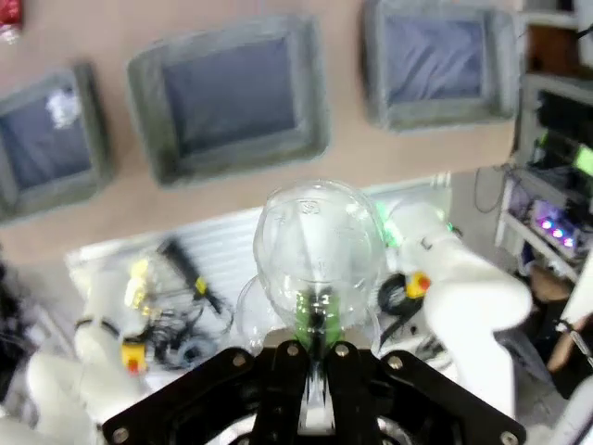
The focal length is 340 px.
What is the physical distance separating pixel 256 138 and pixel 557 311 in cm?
207.3

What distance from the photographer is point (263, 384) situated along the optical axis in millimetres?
99

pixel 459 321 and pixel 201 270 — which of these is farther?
pixel 201 270

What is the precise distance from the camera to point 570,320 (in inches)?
50.37

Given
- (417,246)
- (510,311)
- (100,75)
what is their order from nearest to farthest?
1. (100,75)
2. (510,311)
3. (417,246)

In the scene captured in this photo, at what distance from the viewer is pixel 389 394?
0.098 m

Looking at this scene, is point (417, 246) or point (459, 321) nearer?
point (459, 321)

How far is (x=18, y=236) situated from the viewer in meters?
0.551

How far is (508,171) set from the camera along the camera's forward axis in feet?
5.794

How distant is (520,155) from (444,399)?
203.8 cm

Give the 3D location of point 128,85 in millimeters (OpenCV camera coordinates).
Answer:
(-244, -199, 403)

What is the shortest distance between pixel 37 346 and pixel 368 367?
2.673 m

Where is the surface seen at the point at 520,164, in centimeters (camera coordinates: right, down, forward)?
(128.0, -36.3, 165.8)

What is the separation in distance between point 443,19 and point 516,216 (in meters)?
1.915

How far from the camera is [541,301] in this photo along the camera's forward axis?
191.1cm

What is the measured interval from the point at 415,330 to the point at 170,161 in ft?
2.993

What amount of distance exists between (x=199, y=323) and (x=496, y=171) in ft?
5.950

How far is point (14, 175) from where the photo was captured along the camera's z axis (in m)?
0.484

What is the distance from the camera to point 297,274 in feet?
0.405

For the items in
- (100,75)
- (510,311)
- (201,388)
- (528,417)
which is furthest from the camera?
(528,417)

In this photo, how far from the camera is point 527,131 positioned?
60.00 inches

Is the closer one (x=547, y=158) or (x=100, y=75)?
(x=100, y=75)

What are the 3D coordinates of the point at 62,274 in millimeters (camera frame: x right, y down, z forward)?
(-1383, 279, 1595)
